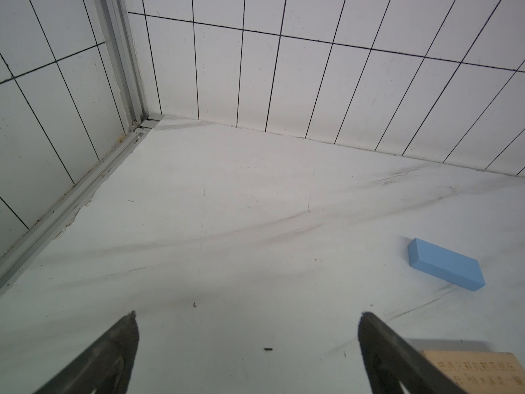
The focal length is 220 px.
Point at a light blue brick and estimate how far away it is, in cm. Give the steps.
Location: (445, 265)
Edges: (441, 279), (452, 250)
Apparent span = sqrt((452 - 441)**2 + (279 - 250)**2) = 31 px
Actual span ~ 3.3 cm
Depth = focal length * actual span / apparent span = 220 * 3.3 / 31 = 23.4 cm
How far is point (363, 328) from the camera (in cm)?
8.8
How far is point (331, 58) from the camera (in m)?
0.334
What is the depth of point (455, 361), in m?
0.164
